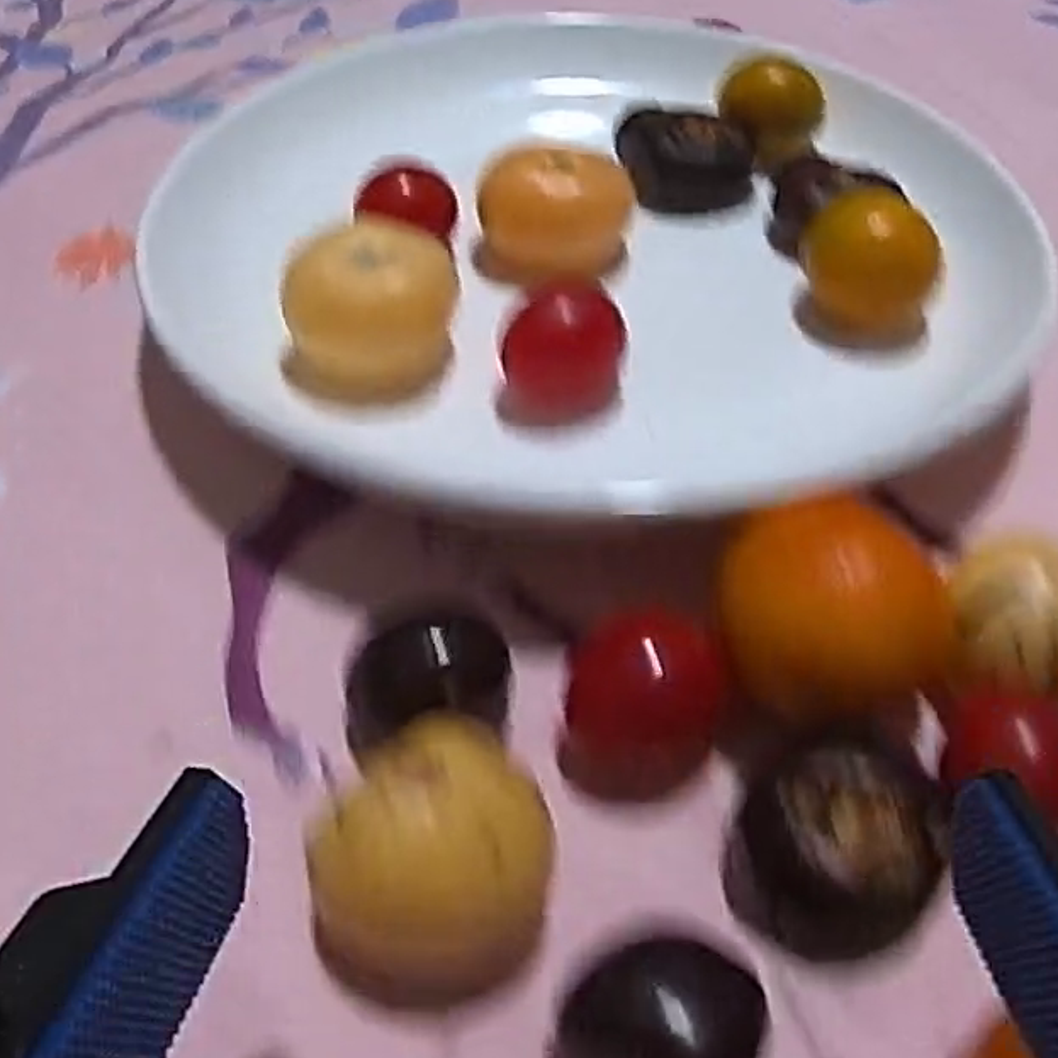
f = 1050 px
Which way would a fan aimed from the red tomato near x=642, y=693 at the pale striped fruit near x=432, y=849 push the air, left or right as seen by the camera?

Left

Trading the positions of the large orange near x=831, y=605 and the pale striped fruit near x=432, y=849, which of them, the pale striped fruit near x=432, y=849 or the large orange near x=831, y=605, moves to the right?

The pale striped fruit

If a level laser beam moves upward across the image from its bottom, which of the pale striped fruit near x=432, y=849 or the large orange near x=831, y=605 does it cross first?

The pale striped fruit

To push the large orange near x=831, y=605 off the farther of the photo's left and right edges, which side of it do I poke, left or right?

Right

